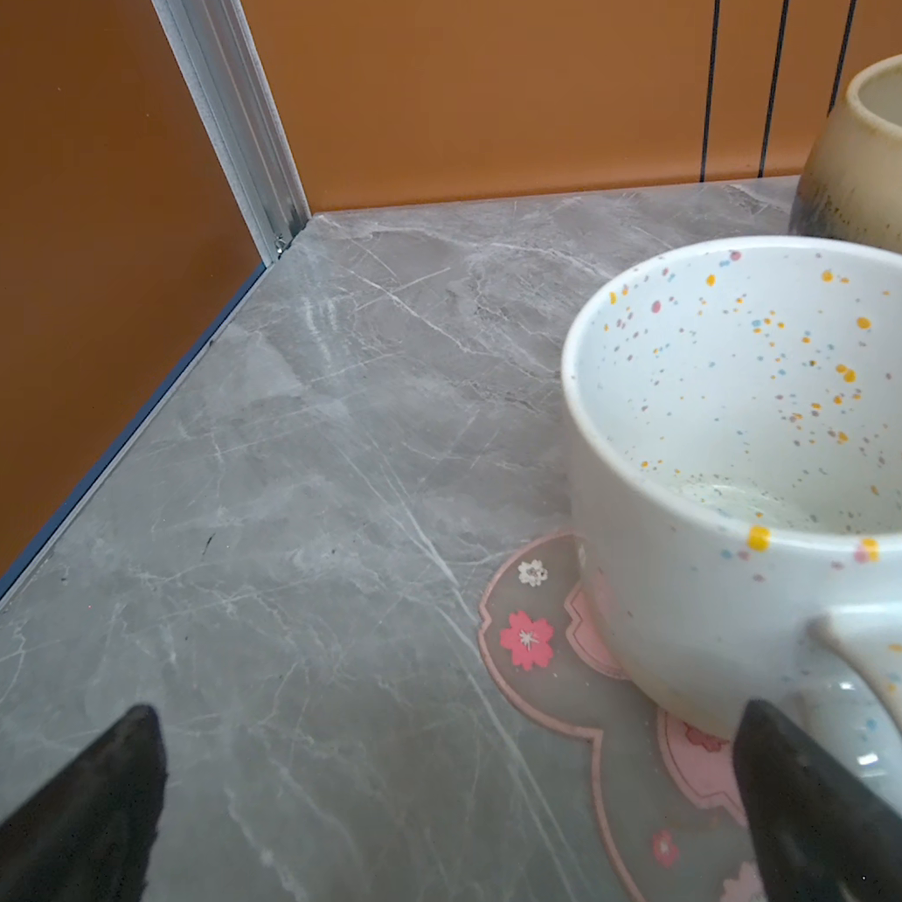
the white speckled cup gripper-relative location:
4.1 inches to the right, then 0.4 inches up, then 3.3 inches forward.
